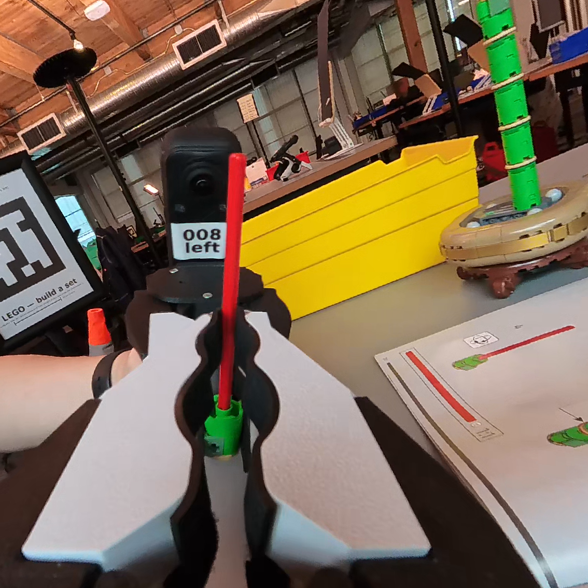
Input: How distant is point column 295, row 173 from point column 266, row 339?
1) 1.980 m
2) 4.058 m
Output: 1
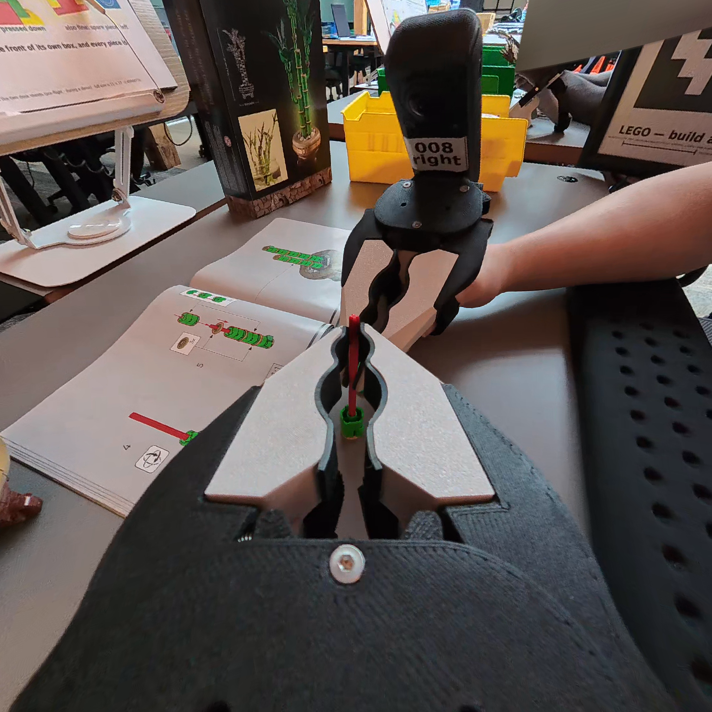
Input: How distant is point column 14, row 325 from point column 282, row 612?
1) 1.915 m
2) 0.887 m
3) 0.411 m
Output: 3
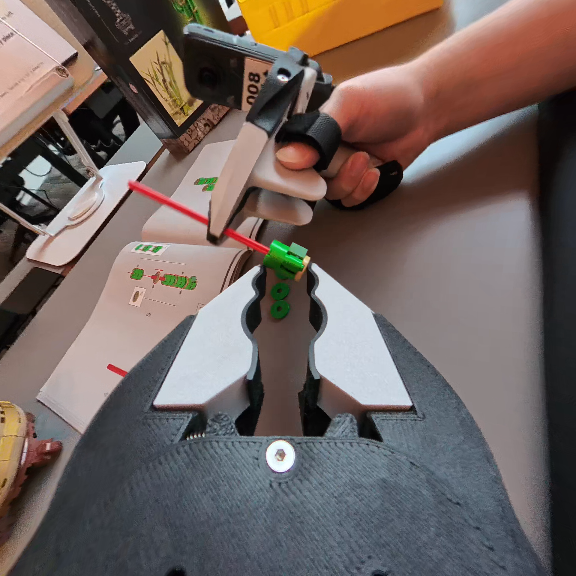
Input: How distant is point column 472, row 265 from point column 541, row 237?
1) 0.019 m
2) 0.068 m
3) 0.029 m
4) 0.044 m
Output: 4
